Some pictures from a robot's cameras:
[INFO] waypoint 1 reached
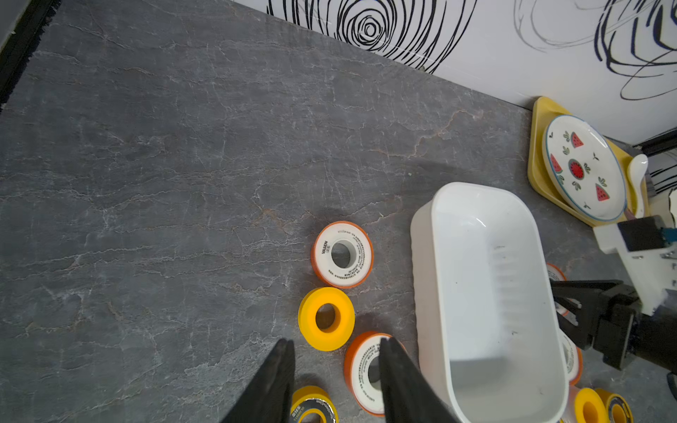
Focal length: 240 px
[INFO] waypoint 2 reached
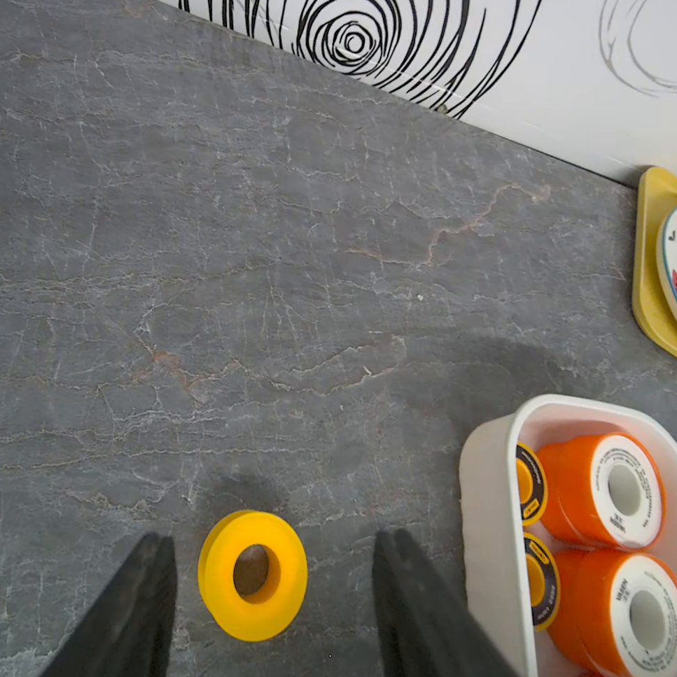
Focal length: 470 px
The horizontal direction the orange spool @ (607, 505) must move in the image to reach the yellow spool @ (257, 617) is left.
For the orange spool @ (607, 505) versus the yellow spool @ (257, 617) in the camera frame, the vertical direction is up.
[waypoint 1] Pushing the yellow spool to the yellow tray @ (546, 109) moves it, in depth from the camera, farther
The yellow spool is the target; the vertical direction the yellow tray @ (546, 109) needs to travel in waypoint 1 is down.
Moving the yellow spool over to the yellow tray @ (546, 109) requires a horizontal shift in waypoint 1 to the right.
